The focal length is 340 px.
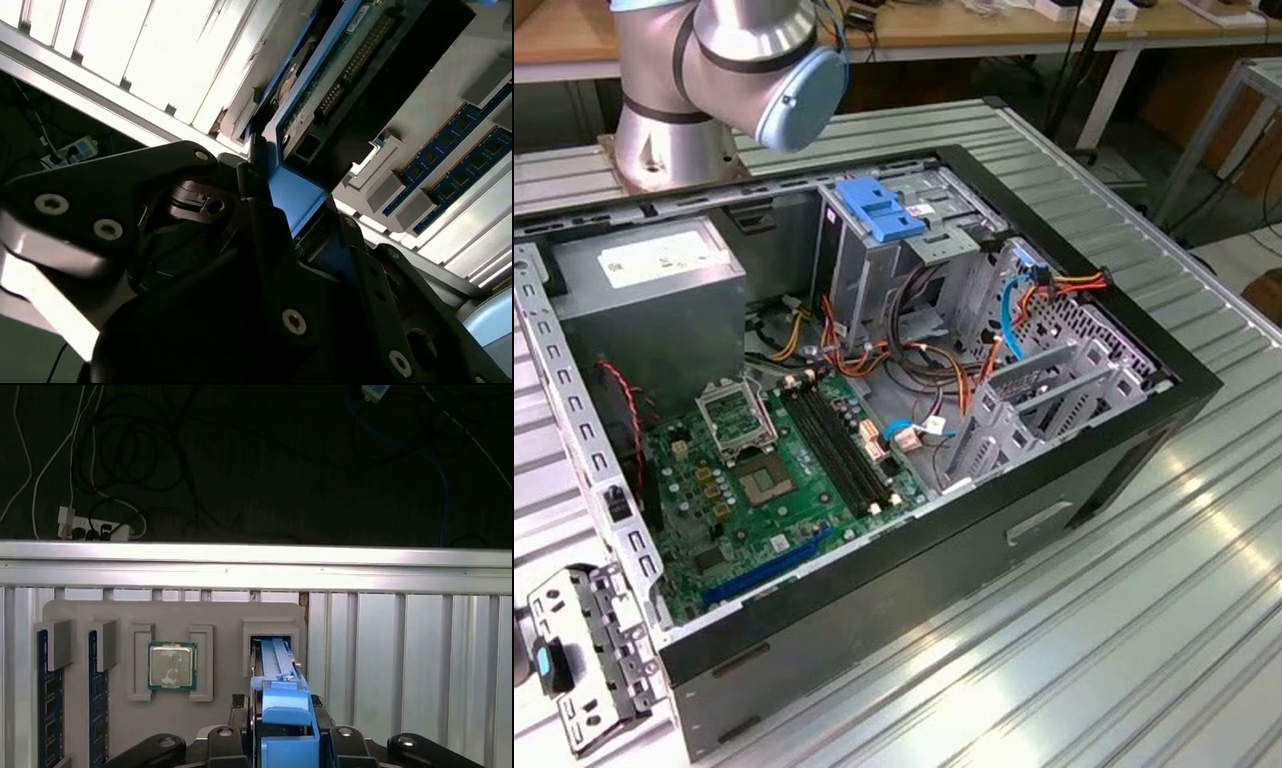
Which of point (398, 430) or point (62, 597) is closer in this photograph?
point (62, 597)

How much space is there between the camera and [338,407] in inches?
42.93

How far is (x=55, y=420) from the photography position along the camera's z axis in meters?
1.110

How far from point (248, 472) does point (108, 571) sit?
894 millimetres

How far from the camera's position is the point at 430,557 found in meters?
0.273

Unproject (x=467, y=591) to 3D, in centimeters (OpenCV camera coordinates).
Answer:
(17.4, 1.2, 27.4)

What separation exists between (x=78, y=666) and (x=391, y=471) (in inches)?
43.28

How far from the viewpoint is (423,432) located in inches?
43.03

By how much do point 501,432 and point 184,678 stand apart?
52.21 inches

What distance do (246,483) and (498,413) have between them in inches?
33.97

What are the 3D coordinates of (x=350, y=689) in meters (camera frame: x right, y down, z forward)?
(0.078, 0.093, 0.276)

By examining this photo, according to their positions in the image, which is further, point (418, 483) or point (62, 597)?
point (418, 483)

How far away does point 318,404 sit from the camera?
109.0cm

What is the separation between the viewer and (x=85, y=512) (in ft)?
3.643

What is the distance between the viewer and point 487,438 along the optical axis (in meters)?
1.095

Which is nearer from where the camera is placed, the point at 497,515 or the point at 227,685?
the point at 227,685

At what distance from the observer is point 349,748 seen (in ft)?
0.325

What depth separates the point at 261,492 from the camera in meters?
1.100

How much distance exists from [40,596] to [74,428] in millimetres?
1060

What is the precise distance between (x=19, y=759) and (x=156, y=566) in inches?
7.72

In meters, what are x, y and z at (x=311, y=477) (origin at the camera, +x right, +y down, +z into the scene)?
(0.178, -0.323, 1.098)
